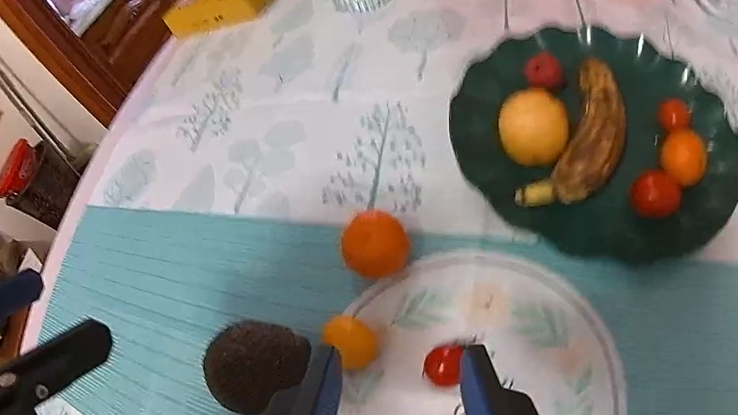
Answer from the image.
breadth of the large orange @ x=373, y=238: 46 millimetres
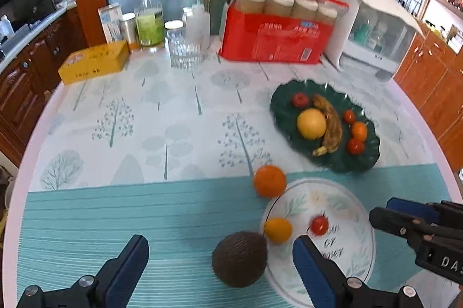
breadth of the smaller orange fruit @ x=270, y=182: 47 millimetres
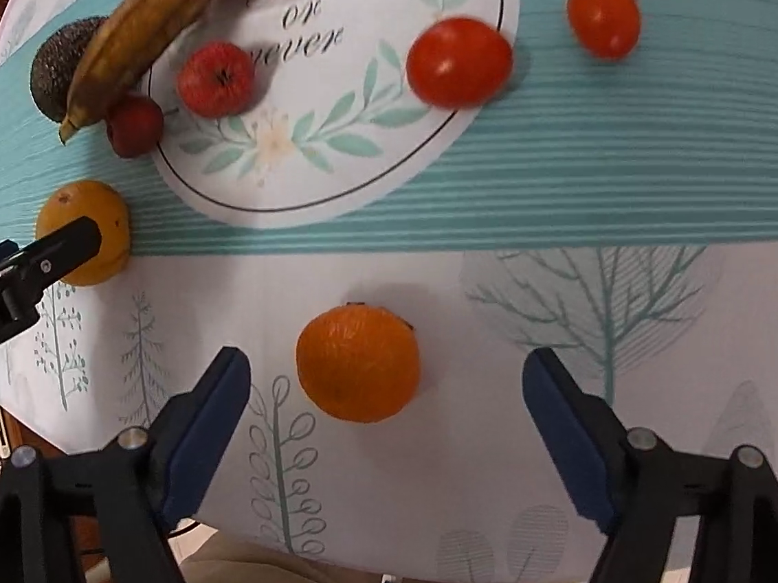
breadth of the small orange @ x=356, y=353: 39 millimetres
